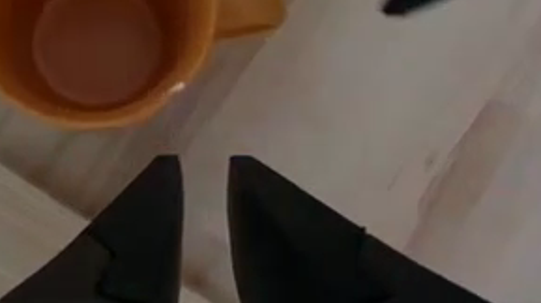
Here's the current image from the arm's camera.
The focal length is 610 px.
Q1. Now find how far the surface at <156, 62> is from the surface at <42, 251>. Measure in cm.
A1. 10.2 centimeters

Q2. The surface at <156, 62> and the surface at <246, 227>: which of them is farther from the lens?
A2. the surface at <156, 62>

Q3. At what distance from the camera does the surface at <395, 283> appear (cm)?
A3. 6.7 centimeters

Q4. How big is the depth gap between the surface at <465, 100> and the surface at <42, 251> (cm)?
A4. 9.3 centimeters

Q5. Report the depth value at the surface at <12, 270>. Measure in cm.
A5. 23.8 centimeters

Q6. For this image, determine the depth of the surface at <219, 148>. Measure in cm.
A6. 30.4 centimeters

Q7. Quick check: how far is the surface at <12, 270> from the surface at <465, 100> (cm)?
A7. 23.7 centimeters

